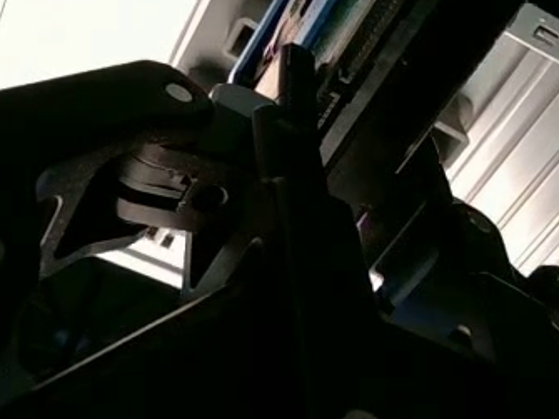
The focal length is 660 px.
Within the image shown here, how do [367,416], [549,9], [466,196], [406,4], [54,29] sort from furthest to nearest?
[466,196] > [54,29] > [549,9] > [406,4] > [367,416]

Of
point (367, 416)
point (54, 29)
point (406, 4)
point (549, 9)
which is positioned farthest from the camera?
point (54, 29)

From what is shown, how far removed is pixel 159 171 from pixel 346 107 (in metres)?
0.042

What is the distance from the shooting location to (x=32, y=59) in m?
0.476

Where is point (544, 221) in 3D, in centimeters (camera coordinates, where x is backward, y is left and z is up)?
(-54.4, -22.2, -1.0)

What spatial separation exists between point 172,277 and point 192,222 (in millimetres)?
488

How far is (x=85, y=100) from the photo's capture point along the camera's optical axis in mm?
98

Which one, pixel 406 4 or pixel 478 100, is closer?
pixel 406 4

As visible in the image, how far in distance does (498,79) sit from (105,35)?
0.284m

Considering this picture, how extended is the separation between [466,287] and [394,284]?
2.6 cm

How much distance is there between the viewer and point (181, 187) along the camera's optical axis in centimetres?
11.5

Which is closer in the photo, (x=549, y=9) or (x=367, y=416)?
(x=367, y=416)

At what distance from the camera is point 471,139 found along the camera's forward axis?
50.2 cm

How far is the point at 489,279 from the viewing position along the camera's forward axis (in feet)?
0.348

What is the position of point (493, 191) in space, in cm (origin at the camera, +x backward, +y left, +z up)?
(-52.9, -17.3, 1.5)

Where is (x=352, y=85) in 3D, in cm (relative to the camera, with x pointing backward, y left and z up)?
(-13.1, -1.5, 2.5)

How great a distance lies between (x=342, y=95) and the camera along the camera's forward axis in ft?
0.432

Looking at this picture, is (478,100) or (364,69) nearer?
(364,69)

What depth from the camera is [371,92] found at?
126mm

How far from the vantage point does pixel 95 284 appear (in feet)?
5.058

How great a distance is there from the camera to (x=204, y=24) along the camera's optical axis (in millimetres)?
451

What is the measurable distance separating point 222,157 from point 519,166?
448 millimetres

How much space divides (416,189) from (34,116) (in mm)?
76
